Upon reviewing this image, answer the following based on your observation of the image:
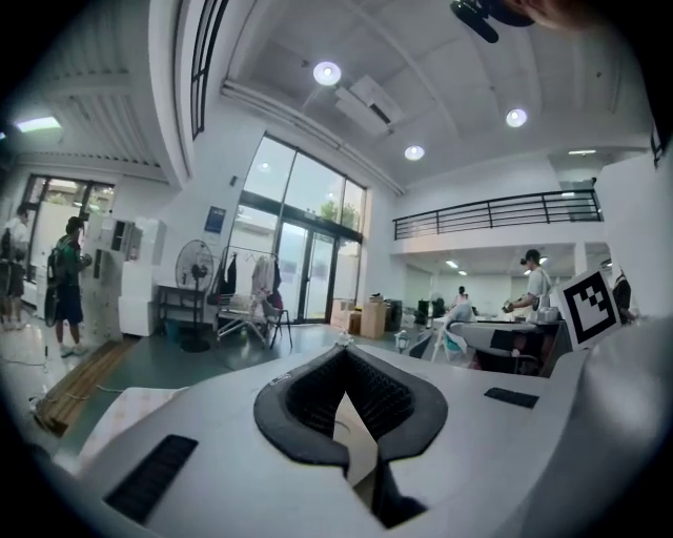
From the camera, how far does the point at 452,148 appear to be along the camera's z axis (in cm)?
361.8

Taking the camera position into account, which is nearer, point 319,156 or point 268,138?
point 268,138

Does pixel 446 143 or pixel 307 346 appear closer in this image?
pixel 307 346

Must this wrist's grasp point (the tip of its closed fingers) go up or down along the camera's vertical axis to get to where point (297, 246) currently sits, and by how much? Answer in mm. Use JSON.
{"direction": "up", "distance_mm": 580}

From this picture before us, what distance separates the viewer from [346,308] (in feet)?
11.492

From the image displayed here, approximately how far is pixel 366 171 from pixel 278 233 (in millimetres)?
3454

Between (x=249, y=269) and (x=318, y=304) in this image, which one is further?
(x=318, y=304)

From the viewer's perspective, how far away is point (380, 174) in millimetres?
4704

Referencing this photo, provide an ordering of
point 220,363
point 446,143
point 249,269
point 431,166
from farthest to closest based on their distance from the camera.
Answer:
point 431,166, point 446,143, point 249,269, point 220,363

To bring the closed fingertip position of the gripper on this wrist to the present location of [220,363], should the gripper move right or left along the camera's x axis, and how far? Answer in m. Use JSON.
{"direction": "left", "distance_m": 1.453}

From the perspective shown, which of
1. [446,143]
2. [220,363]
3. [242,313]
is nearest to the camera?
[220,363]

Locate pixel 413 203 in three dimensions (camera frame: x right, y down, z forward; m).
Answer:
(2.504, -2.296, 5.092)

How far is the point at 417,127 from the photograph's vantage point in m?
3.422

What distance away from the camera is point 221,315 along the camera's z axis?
1865 millimetres

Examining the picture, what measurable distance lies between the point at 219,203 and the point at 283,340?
273.9cm

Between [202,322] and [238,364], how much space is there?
1241mm

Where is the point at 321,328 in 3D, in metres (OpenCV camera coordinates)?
(-0.496, 1.415, 3.610)

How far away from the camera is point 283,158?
131.17 inches

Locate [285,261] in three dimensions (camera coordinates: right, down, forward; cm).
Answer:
(-128.2, -17.0, 348.0)

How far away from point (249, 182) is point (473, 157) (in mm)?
6241

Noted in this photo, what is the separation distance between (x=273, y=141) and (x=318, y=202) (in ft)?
6.380

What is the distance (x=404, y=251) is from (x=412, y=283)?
188.3cm

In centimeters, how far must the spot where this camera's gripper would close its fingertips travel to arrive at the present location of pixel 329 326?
403.8

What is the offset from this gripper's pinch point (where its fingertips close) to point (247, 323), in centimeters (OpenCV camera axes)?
(-142.4, 76.5, 200.6)

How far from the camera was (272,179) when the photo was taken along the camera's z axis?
126.15 inches

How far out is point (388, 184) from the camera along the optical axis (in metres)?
5.113

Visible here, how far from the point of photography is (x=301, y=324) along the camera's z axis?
3669 millimetres
